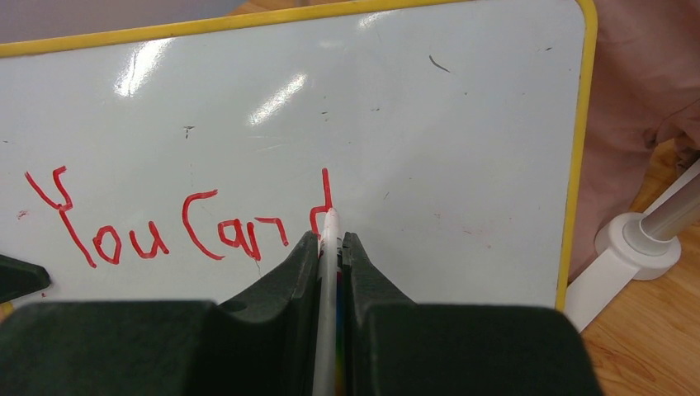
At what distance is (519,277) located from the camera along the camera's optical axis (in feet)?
0.737

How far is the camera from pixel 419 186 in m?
0.201

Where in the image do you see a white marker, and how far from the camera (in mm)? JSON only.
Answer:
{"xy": [329, 273], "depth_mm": 125}

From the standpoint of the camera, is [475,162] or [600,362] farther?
[600,362]

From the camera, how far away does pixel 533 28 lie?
17.7 centimetres

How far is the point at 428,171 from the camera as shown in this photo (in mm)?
199

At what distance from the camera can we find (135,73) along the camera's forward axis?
0.174 meters

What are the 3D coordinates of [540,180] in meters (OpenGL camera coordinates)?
(0.111, 0.009, -0.204)

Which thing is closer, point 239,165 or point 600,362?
point 239,165

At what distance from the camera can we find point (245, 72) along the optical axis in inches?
6.97

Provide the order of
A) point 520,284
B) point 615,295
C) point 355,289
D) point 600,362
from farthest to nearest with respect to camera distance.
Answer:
1. point 615,295
2. point 600,362
3. point 520,284
4. point 355,289

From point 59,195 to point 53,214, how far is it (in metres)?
0.013

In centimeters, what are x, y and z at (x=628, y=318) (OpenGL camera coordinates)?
(24.6, -10.7, -30.7)

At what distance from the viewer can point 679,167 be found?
38.0cm

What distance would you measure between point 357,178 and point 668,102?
0.259 meters

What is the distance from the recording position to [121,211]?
0.197m

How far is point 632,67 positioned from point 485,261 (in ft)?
0.566
